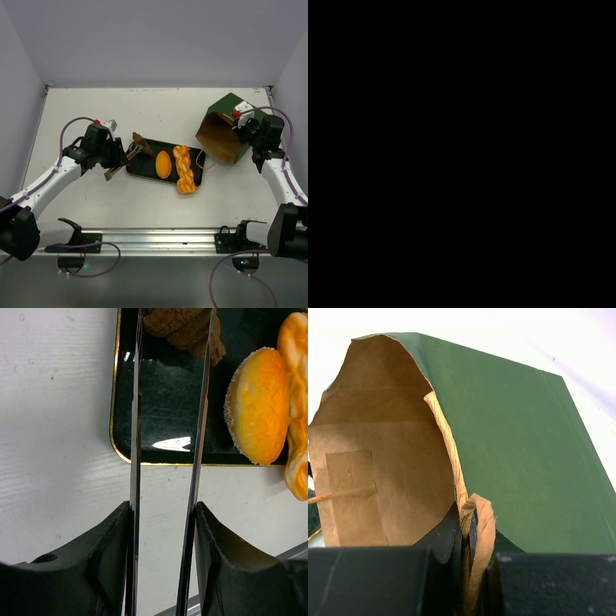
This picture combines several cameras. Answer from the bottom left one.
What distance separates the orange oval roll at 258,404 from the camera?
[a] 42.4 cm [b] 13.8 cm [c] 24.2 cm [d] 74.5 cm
[c] 24.2 cm
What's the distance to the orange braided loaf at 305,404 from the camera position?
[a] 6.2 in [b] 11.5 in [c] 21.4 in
[b] 11.5 in
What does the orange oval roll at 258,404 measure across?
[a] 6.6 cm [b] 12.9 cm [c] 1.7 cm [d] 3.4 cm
[a] 6.6 cm
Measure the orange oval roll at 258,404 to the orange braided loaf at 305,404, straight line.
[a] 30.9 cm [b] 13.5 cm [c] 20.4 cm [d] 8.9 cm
[d] 8.9 cm
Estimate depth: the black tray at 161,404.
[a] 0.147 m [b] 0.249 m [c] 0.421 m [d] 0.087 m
[b] 0.249 m
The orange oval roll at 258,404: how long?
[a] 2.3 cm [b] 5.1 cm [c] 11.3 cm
[c] 11.3 cm
